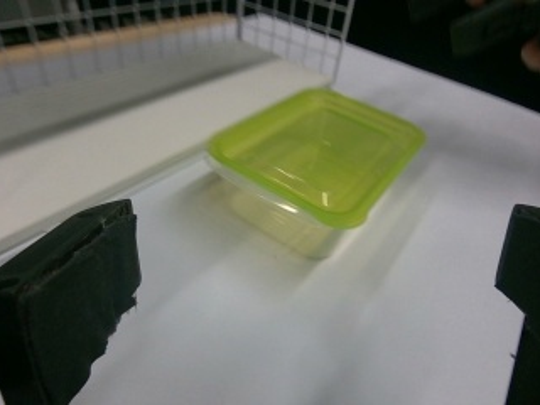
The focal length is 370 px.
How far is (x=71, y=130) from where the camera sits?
28.8 cm

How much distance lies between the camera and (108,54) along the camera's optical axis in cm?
41.0

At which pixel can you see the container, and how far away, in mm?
[314, 156], 326 mm

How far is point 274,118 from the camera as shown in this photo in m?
0.280

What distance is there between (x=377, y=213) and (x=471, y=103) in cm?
29.5

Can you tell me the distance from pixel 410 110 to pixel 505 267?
1.249ft

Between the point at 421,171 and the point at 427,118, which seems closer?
the point at 421,171

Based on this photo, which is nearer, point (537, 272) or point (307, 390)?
point (537, 272)

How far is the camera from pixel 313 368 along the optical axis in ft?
0.595

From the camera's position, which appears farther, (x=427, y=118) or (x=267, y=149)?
(x=427, y=118)

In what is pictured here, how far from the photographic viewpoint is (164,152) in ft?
0.930

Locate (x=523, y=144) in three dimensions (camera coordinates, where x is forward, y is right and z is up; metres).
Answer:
(0.398, 0.285, 0.065)

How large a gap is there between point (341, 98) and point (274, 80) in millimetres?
125

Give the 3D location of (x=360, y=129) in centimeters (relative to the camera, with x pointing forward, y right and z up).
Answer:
(30.6, 7.6, 6.2)

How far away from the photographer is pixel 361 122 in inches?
11.93

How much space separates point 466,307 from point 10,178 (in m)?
0.299

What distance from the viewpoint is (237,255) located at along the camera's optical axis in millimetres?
231

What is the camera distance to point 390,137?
292 mm
